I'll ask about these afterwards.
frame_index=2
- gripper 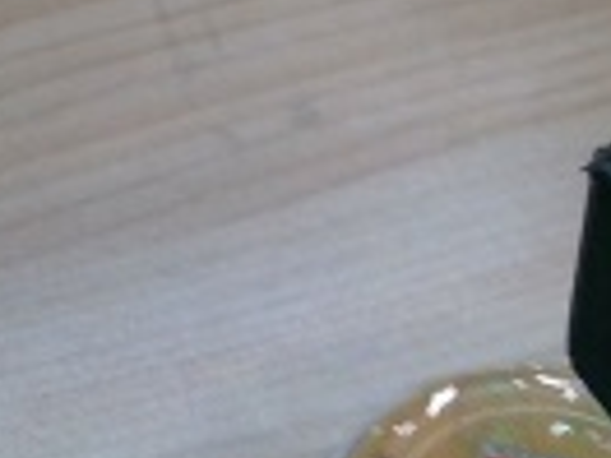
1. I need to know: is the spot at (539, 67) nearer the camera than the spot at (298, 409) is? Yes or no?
no
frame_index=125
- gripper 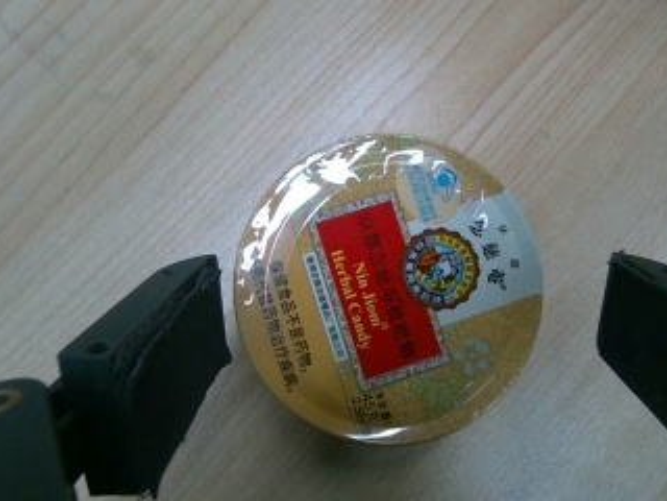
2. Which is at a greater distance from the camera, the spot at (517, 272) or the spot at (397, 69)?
the spot at (397, 69)
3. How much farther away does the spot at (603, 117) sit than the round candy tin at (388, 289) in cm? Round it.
3 centimetres
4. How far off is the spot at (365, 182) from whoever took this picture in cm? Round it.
10 centimetres
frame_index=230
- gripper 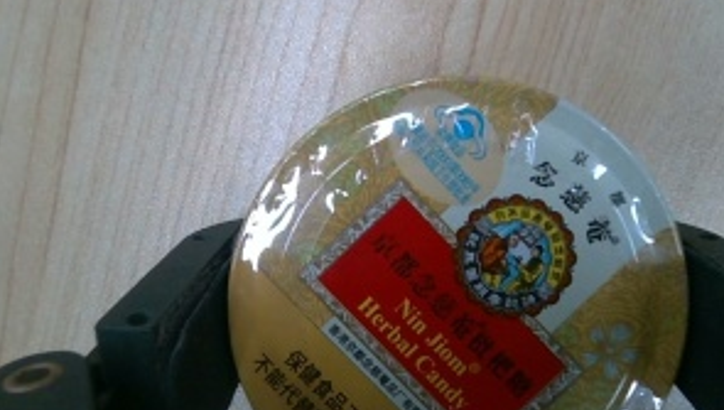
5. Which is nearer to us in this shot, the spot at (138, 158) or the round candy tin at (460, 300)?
the round candy tin at (460, 300)
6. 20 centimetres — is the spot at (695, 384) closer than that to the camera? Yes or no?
yes
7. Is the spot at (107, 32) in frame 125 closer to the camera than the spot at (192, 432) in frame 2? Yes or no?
yes
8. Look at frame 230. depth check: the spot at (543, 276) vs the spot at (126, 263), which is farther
the spot at (126, 263)
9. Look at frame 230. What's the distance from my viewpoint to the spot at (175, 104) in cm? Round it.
10 centimetres
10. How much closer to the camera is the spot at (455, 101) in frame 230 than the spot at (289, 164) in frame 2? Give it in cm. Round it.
12 centimetres
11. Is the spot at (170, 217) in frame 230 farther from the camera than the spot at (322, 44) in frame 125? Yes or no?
no
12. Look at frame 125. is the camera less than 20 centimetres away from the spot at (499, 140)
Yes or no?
yes
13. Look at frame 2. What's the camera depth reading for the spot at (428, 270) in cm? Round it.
19 centimetres
